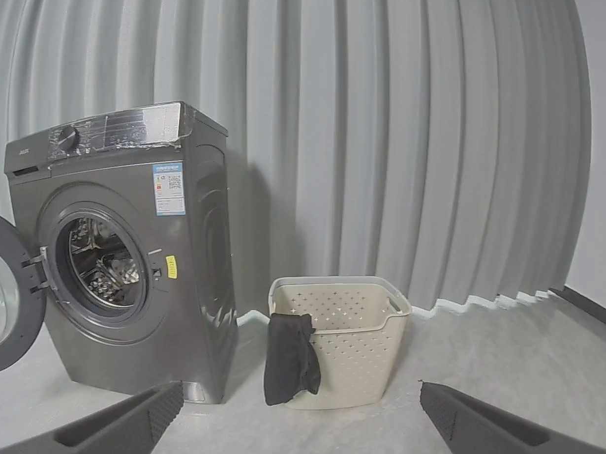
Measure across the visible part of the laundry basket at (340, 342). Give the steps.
Actual size ~ 42.5 cm
Edge pixels: (339, 276), (341, 407)
Size in pixels = sqrt((341 - 339)**2 + (407 - 276)**2) = 131 px
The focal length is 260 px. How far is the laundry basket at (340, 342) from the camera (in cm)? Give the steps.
Distance from the camera = focal length * actual size / size in pixels = 260 * 42.5 / 131 = 84.4 cm
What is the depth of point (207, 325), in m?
0.642
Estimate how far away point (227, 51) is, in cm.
84.4
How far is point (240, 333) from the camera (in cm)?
112.1
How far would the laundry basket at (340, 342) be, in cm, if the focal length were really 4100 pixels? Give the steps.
Distance from the camera = focal length * actual size / size in pixels = 4100 * 42.5 / 131 = 1330.2 cm
